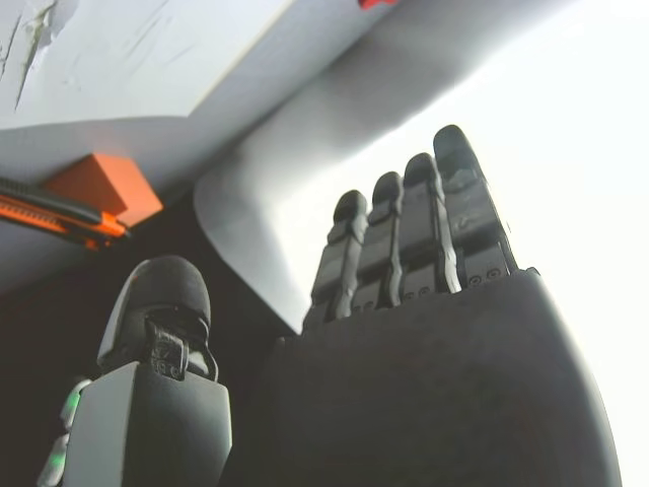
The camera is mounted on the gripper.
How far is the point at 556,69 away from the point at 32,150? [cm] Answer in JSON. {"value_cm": 45.0}
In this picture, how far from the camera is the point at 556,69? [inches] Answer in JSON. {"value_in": 12.6}
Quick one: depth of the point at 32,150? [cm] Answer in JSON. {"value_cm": 23.4}
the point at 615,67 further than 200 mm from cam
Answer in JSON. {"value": true}
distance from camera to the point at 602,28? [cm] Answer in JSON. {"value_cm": 29.4}
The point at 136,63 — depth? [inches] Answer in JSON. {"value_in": 8.2}
